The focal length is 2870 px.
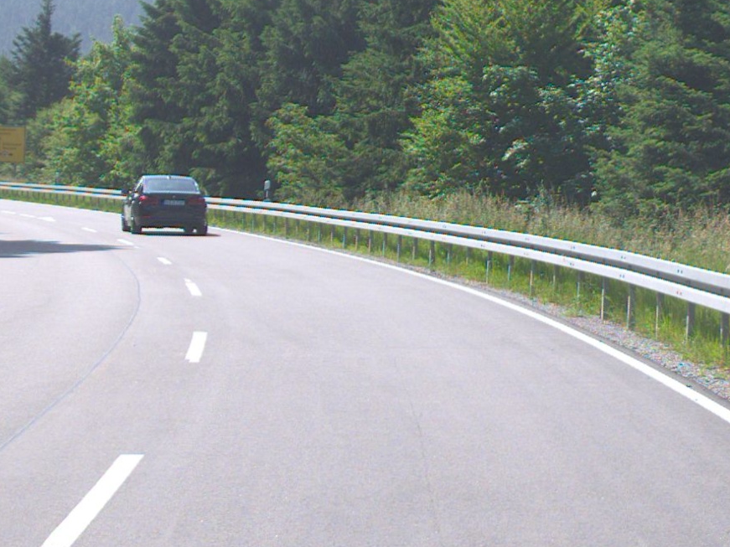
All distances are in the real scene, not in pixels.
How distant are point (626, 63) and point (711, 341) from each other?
139 ft

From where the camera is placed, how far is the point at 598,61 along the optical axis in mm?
72394

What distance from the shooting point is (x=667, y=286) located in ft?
93.4

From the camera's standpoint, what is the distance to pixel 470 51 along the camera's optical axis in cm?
7206

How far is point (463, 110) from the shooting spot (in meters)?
74.0

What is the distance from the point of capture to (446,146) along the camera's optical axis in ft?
238

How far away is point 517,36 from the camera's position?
7113 cm

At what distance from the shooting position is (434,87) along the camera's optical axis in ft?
243

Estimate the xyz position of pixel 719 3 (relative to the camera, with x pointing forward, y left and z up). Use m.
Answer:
(55.65, -6.90, 5.21)

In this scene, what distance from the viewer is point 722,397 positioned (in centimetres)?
1988

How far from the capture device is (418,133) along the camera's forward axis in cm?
7836

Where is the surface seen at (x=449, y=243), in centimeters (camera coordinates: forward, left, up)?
(5014, -148, 52)

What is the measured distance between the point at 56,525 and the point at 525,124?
217 feet

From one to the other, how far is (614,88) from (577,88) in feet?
2.90

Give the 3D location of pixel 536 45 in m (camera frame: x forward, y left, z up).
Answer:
(70.92, -4.25, 5.60)
